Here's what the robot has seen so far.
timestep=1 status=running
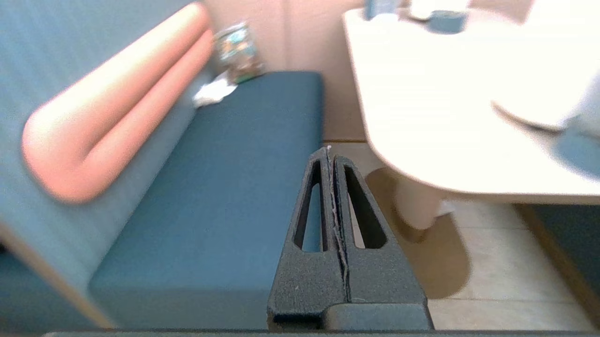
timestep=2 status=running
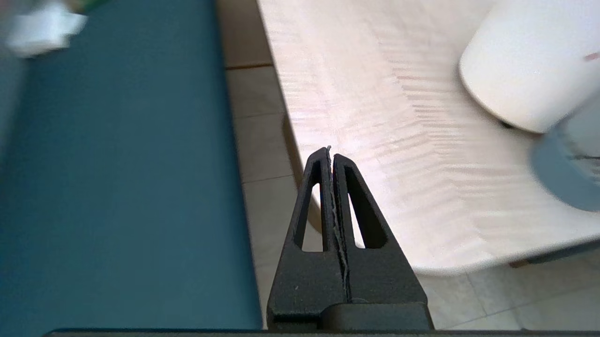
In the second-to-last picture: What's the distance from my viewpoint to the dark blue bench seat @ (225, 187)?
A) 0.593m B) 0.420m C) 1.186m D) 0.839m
D)
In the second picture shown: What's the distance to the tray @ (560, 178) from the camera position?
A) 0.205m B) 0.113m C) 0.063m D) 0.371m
D)
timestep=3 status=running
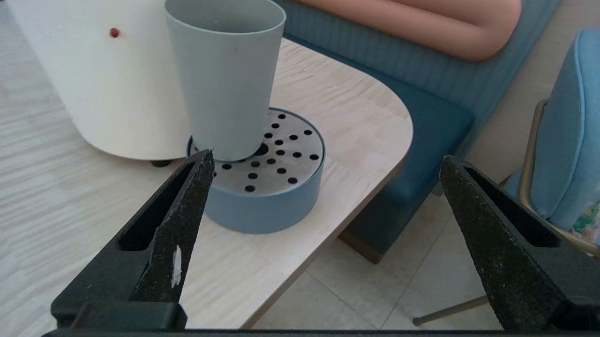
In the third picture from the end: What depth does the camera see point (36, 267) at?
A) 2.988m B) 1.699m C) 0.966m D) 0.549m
D)
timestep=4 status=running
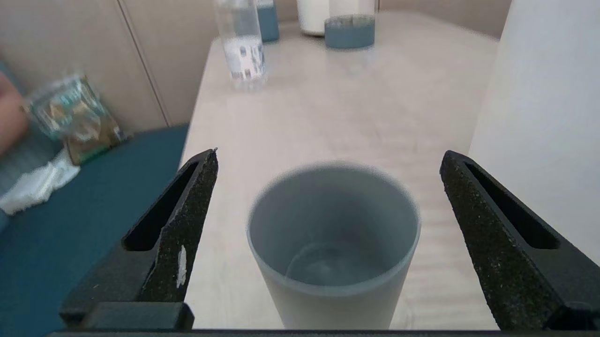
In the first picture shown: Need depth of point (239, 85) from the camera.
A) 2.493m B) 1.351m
B)
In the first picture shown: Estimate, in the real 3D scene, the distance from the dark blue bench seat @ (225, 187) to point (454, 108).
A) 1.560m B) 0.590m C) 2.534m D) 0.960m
B)
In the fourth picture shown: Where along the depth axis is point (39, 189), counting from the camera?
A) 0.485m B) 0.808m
B)
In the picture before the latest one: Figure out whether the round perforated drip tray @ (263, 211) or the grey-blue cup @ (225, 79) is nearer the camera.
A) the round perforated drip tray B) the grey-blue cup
B)
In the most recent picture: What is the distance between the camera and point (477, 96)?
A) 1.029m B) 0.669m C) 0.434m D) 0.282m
C)
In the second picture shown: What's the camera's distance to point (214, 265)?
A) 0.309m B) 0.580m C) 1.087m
B)
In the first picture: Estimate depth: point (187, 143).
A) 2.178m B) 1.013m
B)
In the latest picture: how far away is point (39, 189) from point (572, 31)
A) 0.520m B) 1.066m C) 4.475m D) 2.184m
B)
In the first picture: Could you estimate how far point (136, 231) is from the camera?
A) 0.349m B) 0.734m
B)
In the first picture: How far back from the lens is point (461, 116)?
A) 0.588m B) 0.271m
A)
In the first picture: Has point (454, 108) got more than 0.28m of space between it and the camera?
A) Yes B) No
A)
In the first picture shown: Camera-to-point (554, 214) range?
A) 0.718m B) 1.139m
B)
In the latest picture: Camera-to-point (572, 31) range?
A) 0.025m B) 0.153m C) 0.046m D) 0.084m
B)
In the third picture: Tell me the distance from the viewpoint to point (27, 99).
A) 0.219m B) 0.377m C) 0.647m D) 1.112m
B)
